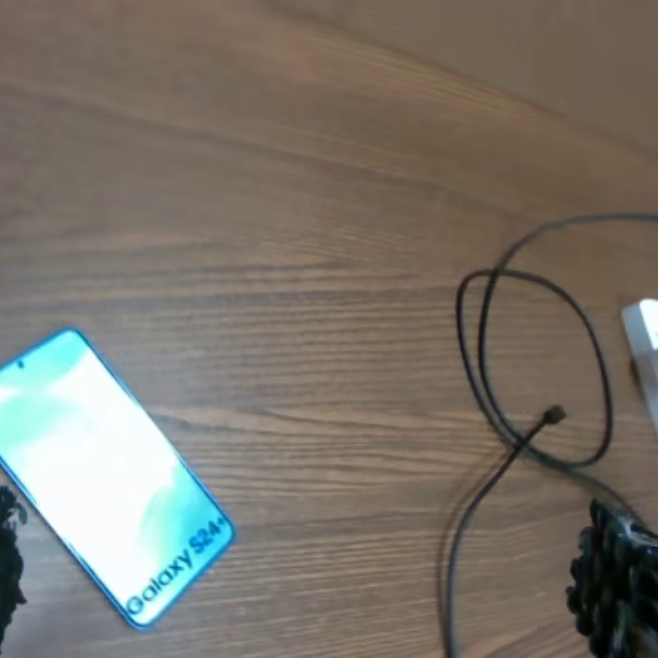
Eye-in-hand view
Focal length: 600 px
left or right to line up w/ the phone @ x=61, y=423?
Going by the photo, left.

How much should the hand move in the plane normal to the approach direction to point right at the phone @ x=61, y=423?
The gripper should go 13.4 centimeters to the left and 11.7 centimeters down.

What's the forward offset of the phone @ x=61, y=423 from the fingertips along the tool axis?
Close to 19.9 centimeters.

